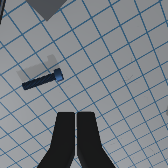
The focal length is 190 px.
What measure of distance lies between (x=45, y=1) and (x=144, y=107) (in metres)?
0.157

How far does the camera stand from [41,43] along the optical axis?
0.578 ft

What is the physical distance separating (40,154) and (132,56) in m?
0.156

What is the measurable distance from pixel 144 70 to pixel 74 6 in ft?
0.318

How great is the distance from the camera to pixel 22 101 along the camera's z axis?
0.651 feet

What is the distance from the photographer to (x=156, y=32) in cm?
19.1

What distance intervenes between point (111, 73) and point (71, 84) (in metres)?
0.042

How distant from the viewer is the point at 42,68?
0.611 ft

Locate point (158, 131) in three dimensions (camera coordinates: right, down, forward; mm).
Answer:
(94, 59, 249)

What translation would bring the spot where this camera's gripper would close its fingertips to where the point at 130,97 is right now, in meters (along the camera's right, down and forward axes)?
(0.056, -0.002, 0.116)

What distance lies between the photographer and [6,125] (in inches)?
8.18

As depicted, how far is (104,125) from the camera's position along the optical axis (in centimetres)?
23.0

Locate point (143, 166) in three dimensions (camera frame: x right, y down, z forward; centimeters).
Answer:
(8.2, 11.4, 27.3)

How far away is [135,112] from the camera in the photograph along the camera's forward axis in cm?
22.9

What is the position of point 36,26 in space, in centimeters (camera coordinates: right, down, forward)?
(-4.2, -5.1, 16.9)

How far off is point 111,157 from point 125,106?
3.08 inches

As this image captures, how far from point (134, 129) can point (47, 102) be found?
4.46 inches

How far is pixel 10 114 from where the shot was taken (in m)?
0.203

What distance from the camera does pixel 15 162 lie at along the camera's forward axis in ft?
0.765
